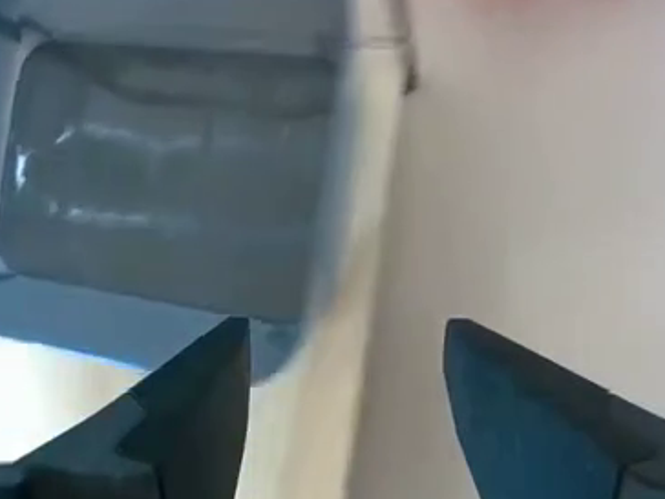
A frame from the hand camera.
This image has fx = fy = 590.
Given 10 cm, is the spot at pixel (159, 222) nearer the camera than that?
no
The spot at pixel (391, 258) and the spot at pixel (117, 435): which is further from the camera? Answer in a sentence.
The farther one is the spot at pixel (391, 258).
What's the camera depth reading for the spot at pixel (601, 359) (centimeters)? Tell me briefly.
Approximately 28.3 cm.
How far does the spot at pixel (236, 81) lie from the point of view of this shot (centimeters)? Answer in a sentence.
I'd say 27.5 cm.
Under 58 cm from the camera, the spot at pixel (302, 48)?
yes
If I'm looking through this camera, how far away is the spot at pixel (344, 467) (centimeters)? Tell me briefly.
Looks like 26.7 cm.
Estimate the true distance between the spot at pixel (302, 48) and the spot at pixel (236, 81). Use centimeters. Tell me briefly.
About 3.6 cm, straight-line.
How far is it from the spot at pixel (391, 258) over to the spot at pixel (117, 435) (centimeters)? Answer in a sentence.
The distance is about 24.5 cm.
